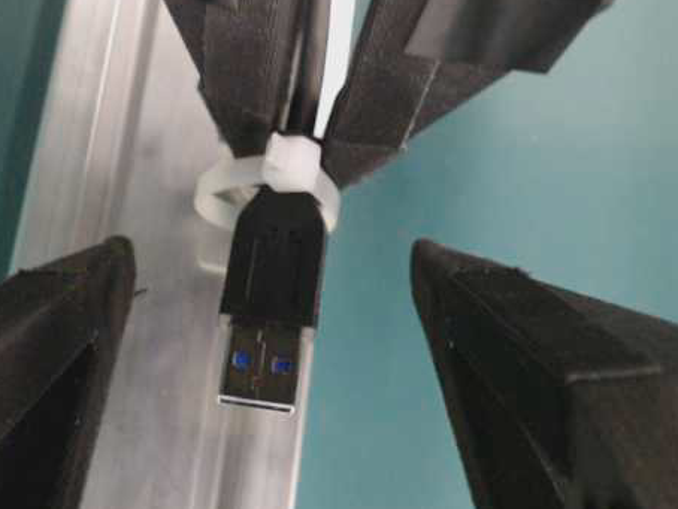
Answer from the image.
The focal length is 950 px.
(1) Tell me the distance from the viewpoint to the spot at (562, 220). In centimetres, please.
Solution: I'd estimate 22.5 cm.
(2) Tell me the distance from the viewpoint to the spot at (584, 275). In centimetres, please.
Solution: I'd estimate 22.3 cm.
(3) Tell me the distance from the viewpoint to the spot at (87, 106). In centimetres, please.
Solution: I'd estimate 18.6 cm.
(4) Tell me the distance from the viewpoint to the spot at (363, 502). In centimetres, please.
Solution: I'd estimate 20.3 cm.
